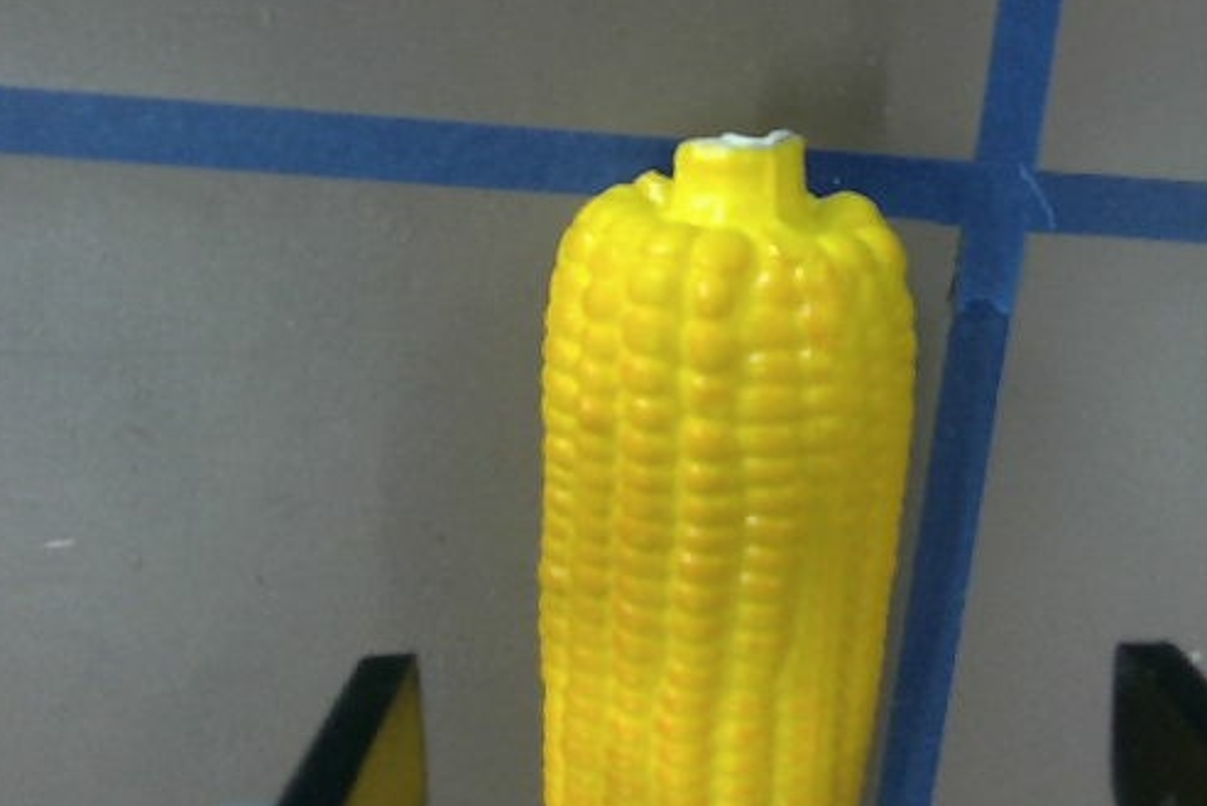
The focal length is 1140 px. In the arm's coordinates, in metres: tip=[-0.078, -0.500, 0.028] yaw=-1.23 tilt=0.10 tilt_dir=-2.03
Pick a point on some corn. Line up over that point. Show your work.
Corn: at (728, 378)
Spot straight below the gripper: (760, 675)
Gap right in the picture ≈ -0.006 m
Gap up in the picture ≈ 0.049 m
Picture right, in the arm's axes = (cos(yaw), sin(yaw)) = (cos(-1.23), sin(-1.23)) = (0.334, -0.942)
Picture up, in the arm's axes = (-sin(yaw), cos(yaw)) = (0.942, 0.334)
Move = gap right × picture right + gap up × picture up = -0.006 × (0.334, -0.942) + 0.049 × (0.942, 0.334) = (0.044, 0.022) m
Goal = tip + move = (-0.078, -0.500) + (0.044, 0.022) = (-0.034, -0.478) m
Length of the move = √(0.044² + 0.022²) = 0.049 m
Lined up before moving (within 0.02 m)? 0.049 ≥ 0.02, so no
